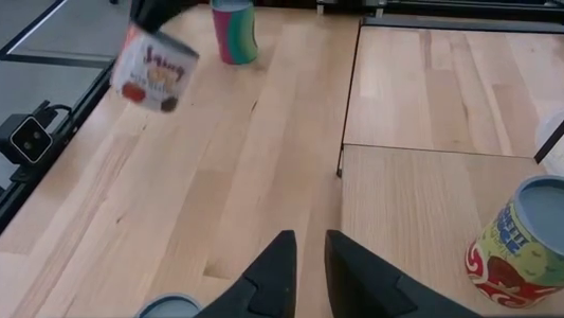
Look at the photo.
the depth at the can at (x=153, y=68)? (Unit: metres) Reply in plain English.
It's roughly 0.290m from the lens.
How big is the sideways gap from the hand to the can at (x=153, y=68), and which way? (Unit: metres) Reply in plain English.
Probably 0.120m to the left.
